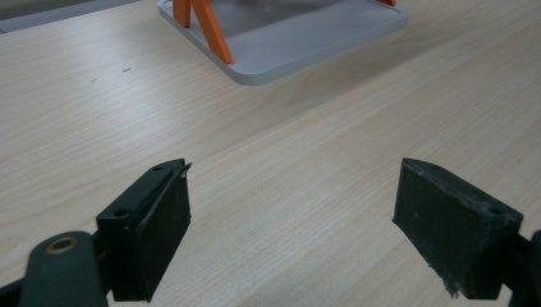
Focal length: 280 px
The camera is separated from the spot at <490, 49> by 291 millimetres.
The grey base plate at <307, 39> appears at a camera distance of 299 millimetres.
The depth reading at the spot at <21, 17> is 1166 millimetres.
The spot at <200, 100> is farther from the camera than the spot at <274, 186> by 65 millimetres.
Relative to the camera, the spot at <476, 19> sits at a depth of 342 millimetres.
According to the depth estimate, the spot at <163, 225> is 77 millimetres from the camera.
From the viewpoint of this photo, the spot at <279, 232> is 153 millimetres away.
